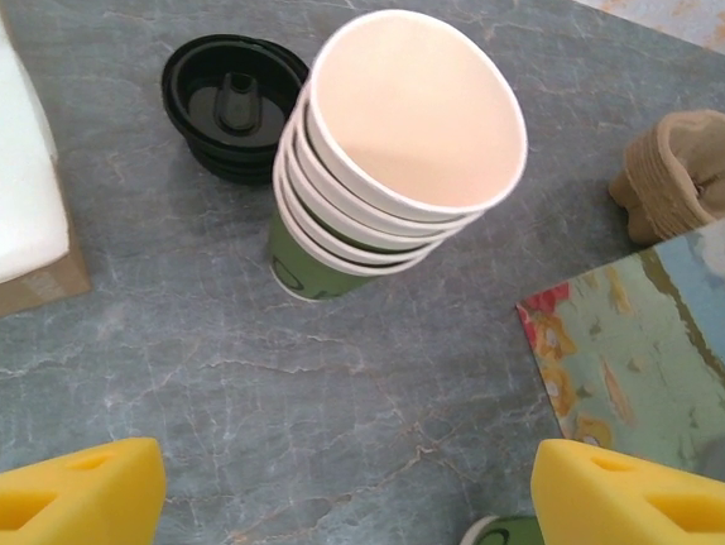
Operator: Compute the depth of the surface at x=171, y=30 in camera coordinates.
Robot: About 36.0 centimetres.
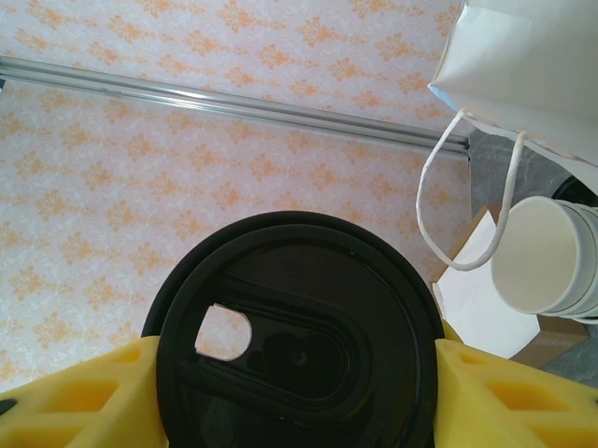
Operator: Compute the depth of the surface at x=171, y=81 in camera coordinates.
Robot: About 72.9 centimetres.
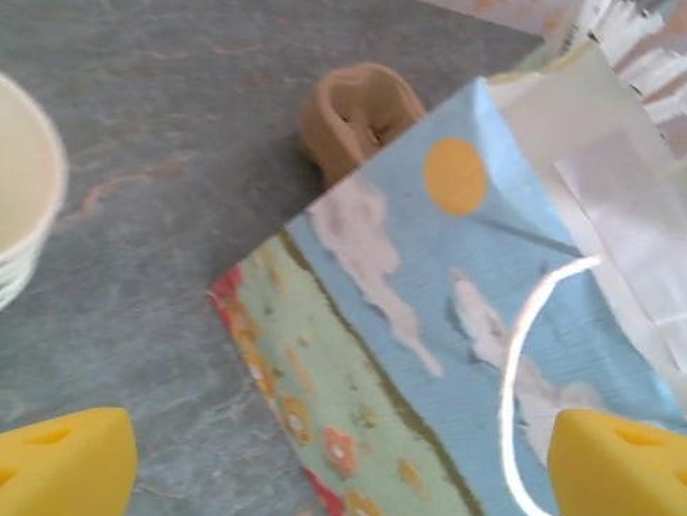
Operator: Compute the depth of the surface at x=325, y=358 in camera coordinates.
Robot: About 33.1 centimetres.
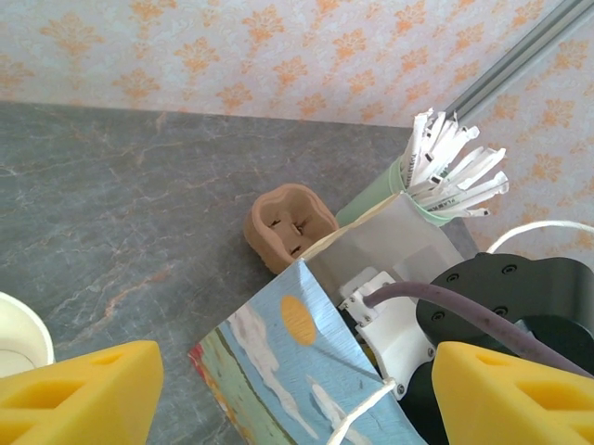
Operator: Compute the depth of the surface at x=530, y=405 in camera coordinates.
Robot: About 6.1 centimetres.
